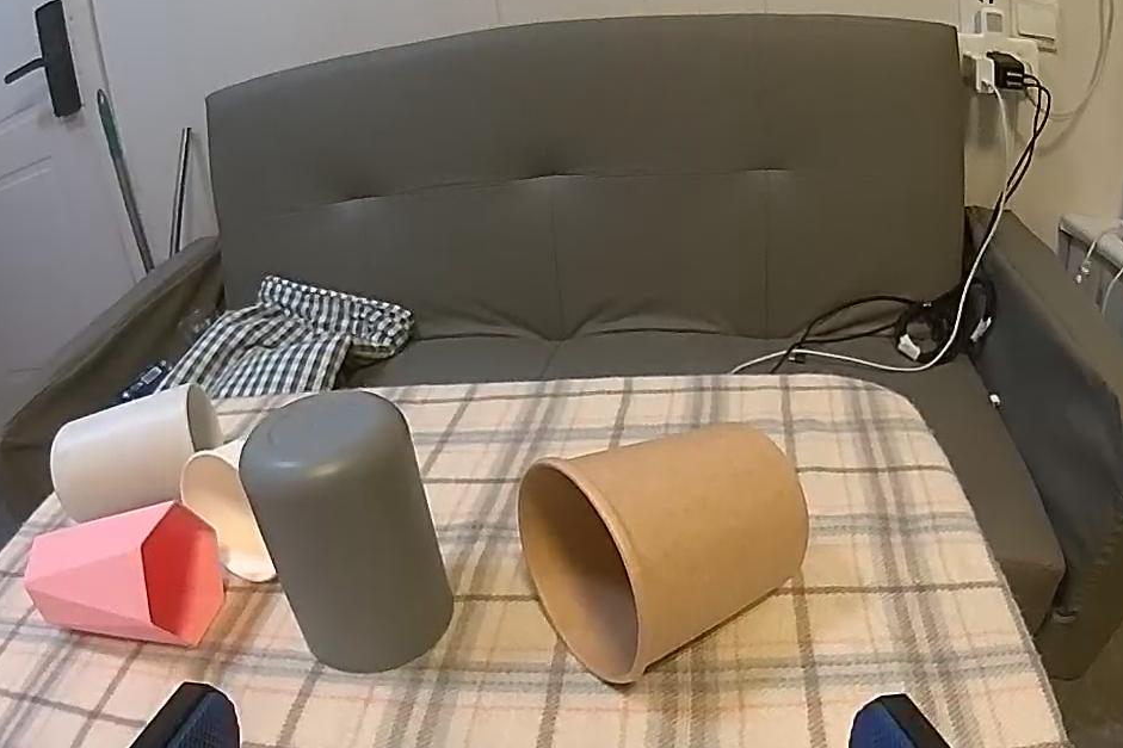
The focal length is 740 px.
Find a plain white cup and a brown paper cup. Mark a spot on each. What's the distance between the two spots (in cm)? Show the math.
Plain white cup: at (213, 483), depth ≈ 33.5 cm
Brown paper cup: at (651, 543), depth ≈ 23.8 cm
Offset across the image ≈ 19.8 cm
Depth offset = 33.5 - 23.8 = 9.7 cm
Total distance = sqrt(offset across the image^2 + depth offset^2) = sqrt(19.8^2 + 9.7^2) = 22.0 cm
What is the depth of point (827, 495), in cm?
35.9
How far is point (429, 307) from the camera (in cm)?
107.0
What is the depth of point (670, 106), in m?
0.87
